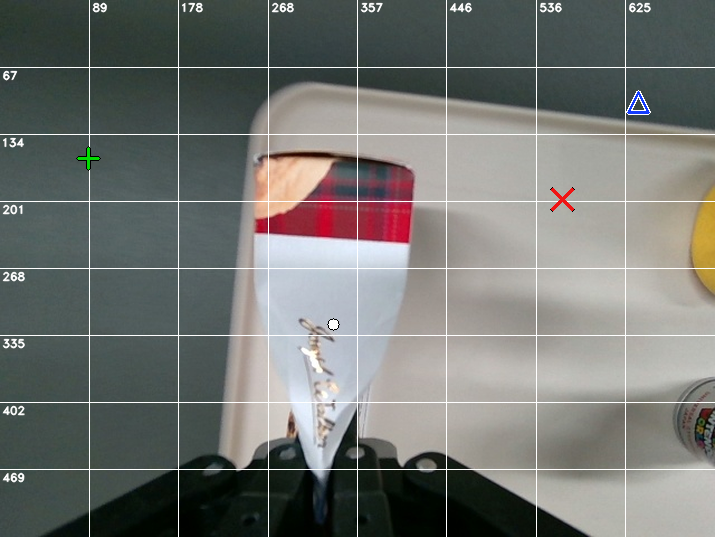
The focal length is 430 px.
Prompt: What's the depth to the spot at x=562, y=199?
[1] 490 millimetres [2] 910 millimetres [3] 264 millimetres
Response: 3

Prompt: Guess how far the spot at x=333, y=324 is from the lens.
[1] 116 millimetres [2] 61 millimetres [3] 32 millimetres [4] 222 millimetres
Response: 1

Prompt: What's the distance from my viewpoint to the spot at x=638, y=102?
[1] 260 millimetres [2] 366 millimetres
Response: 1

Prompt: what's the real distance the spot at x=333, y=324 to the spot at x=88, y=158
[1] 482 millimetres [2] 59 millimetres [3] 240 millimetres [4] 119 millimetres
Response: 3

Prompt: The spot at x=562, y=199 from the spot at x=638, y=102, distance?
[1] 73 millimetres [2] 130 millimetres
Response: 1

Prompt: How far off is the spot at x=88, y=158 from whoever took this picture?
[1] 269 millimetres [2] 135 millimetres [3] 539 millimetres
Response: 1

